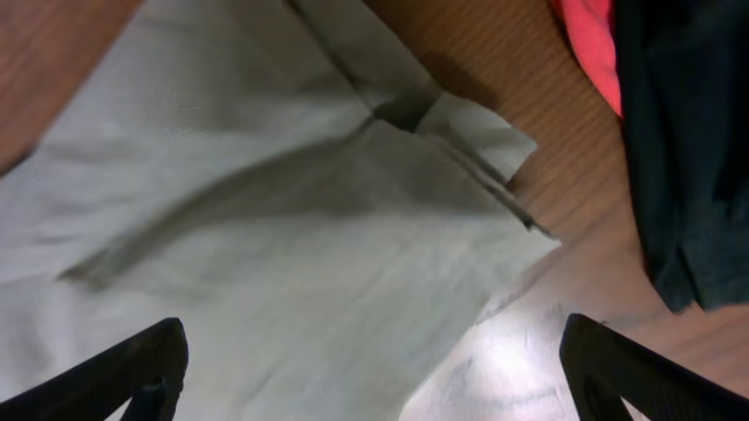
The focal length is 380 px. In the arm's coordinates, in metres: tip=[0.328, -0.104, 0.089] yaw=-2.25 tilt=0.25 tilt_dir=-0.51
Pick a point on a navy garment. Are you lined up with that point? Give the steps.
Navy garment: pixel (682, 36)
Spot straight below the gripper: (380, 245)
Gap right in the image: about 0.119 m
Gap up in the image: about 0.093 m
Image right, in the arm's axes = (cos(yaw), sin(yaw)) = (cos(-2.25), sin(-2.25)) = (-0.628, -0.778)
Image up, in the arm's axes = (-sin(yaw), cos(yaw)) = (0.778, -0.628)
Move = gap right * image right + gap up * image up = 0.119 * (-0.628, -0.778) + 0.093 * (0.778, -0.628) = (-0.002, -0.151) m
New position = tip + move = (0.328, -0.104) + (-0.002, -0.151) = (0.326, -0.255) m
Length of the move = sqrt((-0.002)^2 + (-0.151)^2) = 0.151 m
Lined up (within 0.02 m)? 0.151 >= 0.02, so no
